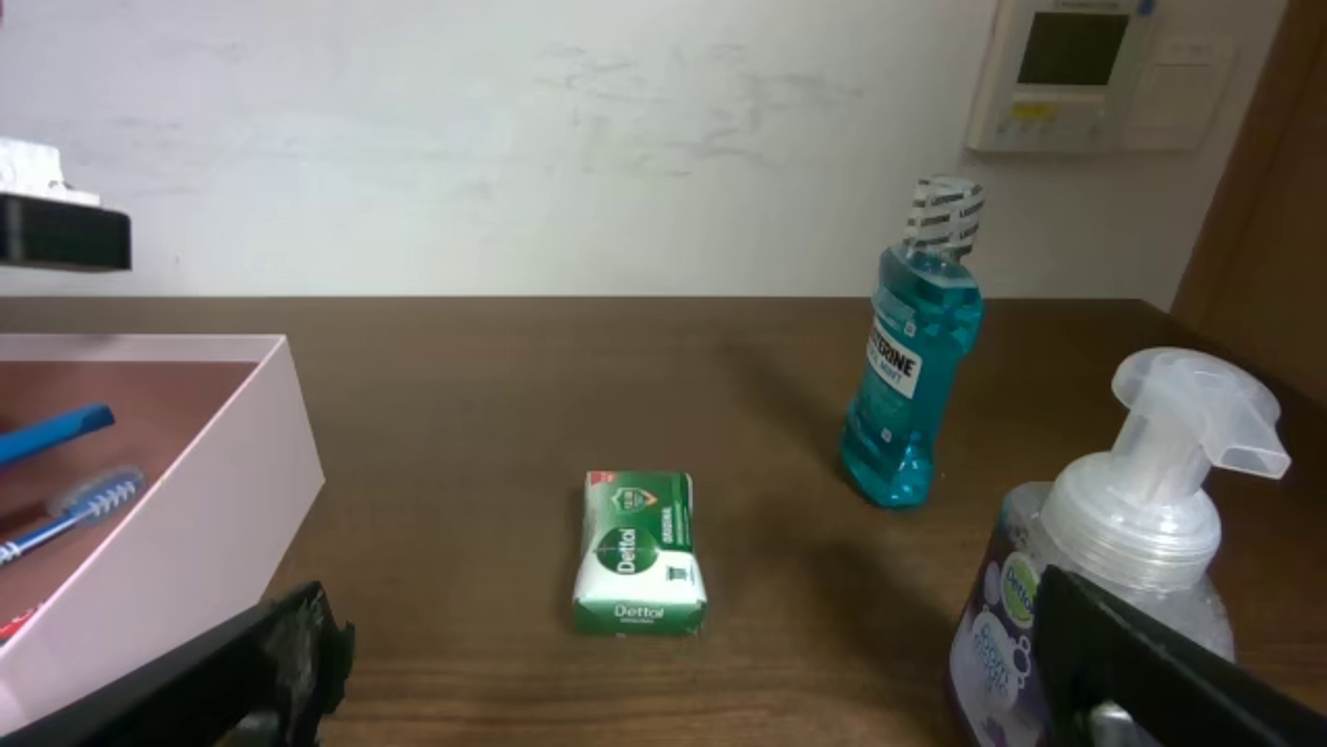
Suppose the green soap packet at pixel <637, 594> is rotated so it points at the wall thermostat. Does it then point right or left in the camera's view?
right
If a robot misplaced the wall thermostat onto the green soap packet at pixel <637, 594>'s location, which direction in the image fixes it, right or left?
right
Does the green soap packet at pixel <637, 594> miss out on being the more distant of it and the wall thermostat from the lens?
yes
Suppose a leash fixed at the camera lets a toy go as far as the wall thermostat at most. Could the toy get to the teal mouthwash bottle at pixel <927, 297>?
yes
